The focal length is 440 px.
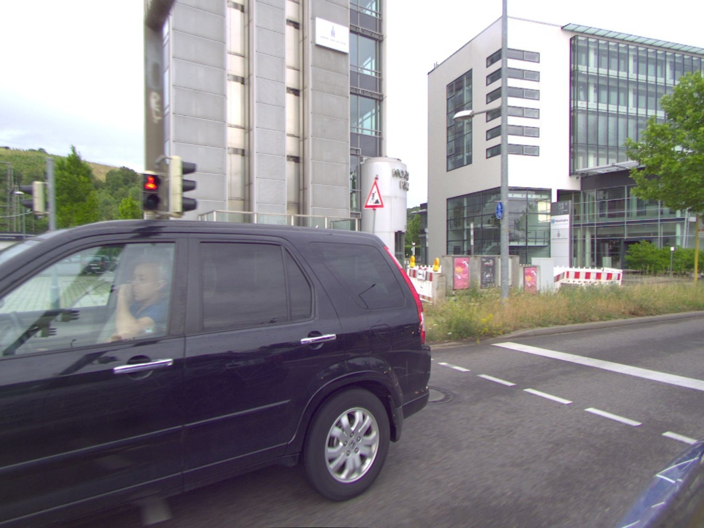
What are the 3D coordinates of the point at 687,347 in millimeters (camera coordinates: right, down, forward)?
(5591, 1348, 7781)

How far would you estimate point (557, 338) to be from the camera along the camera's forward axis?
8601 mm

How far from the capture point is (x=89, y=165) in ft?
94.9

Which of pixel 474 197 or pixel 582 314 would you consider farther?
pixel 474 197

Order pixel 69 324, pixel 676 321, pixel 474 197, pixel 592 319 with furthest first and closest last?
pixel 474 197
pixel 676 321
pixel 592 319
pixel 69 324

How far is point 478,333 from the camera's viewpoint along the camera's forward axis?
8.40 metres

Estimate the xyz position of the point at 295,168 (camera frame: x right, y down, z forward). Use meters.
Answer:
(-3.01, -4.87, 23.03)

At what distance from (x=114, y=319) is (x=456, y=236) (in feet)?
164

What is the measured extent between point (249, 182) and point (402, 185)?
921 cm

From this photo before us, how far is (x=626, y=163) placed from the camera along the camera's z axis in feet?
136

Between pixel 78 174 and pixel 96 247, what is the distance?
33055 millimetres

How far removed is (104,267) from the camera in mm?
1932

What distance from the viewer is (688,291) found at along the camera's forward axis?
47.4 feet

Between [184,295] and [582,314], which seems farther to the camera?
[582,314]

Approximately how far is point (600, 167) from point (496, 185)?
9.22 metres

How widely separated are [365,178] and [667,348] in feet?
63.0

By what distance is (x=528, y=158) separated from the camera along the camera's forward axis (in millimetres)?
42843

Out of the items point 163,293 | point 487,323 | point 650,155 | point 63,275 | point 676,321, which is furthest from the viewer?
point 650,155

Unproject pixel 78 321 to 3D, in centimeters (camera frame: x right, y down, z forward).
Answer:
(-202, 41, 308)

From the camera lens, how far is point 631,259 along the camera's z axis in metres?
35.9

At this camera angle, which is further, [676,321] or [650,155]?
[650,155]

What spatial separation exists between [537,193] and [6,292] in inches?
1822

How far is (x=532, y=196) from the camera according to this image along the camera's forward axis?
44115 mm
